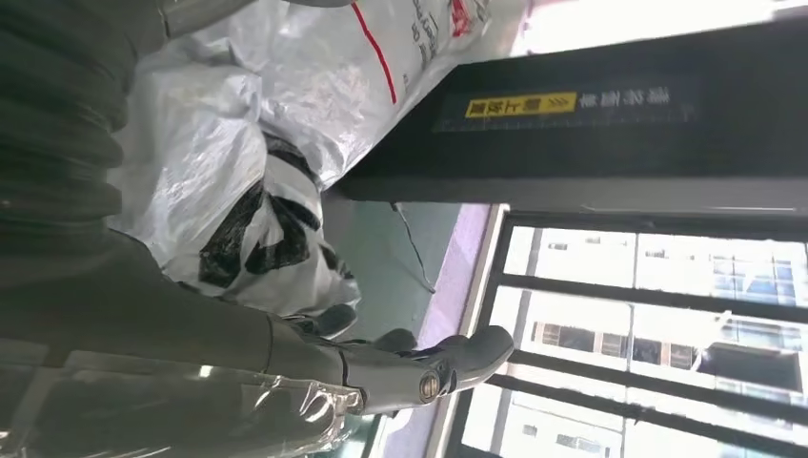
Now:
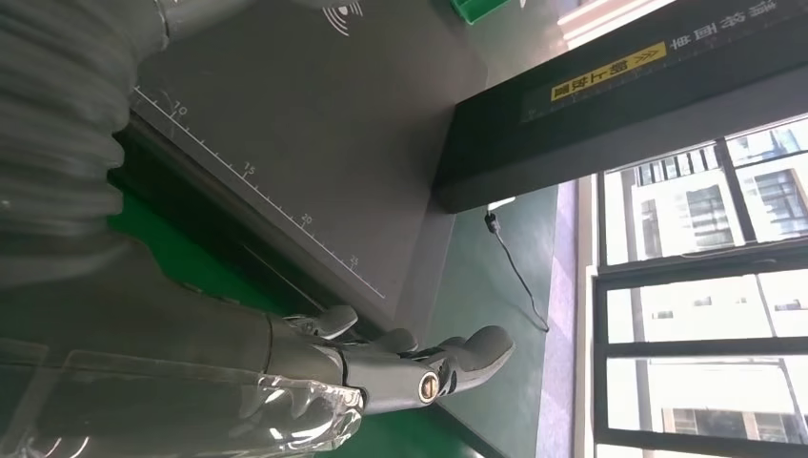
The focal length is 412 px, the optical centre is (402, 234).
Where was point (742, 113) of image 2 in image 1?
[610, 195]
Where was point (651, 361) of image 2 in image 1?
[535, 292]
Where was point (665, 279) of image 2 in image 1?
[565, 224]
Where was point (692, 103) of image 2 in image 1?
[574, 176]
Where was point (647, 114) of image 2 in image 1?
[537, 172]
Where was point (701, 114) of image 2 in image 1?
[579, 186]
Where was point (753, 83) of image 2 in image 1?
[623, 176]
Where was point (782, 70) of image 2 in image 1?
[646, 173]
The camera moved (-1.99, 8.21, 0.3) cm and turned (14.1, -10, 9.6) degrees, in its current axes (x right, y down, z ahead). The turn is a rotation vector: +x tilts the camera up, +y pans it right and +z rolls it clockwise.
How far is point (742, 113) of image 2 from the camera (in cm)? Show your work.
In image 1: (610, 195)
Lens distortion: small
Corrected for the turn = (610, 195) rotated by (-14.1, 10, -9.6) degrees = (707, 253)
Parallax in y = 253 - 113 = 140 px
Pixels from centre = 253 - 234 = 19 px
Depth = (focal length × move down - pixels from centre × move ahead) / parallax = (412 × 8.21 - 19 × 0.3) / 140 = (3382.52 - 5.7) / 140 = 3376.82 / 140 = 24.1 cm
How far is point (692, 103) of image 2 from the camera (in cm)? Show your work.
In image 1: (574, 176)
Lens distortion: small
Corrected for the turn = (574, 176) rotated by (-14.1, 10, -9.6) degrees = (658, 241)
Parallax in y = 241 - 103 = 138 px
Pixels from centre = 241 - 234 = 7 px
Depth = (focal length × move down - pixels from centre × move ahead) / parallax = (412 × 8.21 - 7 × 0.3) / 138 = (3382.52 - 2.1) / 138 = 3380.42 / 138 = 24.5 cm
